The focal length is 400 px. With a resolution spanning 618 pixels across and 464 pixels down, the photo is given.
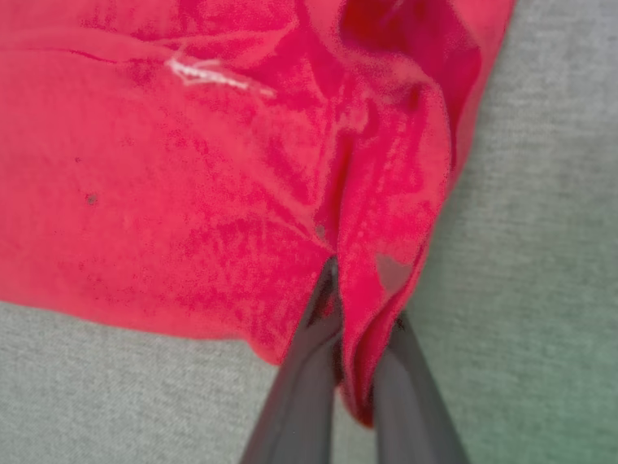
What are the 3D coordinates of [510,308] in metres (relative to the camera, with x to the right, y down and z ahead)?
(0.046, 0.017, 0.087)

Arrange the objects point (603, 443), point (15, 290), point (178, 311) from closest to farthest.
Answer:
1. point (603, 443)
2. point (178, 311)
3. point (15, 290)

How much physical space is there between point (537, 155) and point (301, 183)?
0.055 m

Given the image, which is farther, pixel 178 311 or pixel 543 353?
pixel 178 311

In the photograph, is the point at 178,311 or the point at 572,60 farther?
the point at 178,311

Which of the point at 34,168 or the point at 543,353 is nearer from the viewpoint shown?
the point at 543,353

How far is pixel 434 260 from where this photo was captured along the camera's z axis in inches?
3.67

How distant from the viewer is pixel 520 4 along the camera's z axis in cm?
8.8

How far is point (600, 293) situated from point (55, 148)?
6.06 inches

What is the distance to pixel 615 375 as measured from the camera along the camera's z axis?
0.080 m

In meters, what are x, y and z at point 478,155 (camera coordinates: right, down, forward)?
(0.039, -0.018, 0.090)

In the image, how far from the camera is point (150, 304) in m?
0.120

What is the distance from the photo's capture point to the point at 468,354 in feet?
0.298

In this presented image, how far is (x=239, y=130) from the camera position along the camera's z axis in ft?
0.343

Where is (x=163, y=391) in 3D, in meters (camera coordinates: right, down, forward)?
(-0.043, 0.048, 0.123)

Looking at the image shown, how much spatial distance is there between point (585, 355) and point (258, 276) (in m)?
0.080

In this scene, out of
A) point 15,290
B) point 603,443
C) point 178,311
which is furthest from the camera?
point 15,290

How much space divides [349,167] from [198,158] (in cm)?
4.3

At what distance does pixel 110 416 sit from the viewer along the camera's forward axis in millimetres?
132

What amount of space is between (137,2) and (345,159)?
7.9 cm

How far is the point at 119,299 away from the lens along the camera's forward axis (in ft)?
0.408

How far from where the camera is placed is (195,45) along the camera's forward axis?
111 millimetres

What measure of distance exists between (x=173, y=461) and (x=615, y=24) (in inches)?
6.49
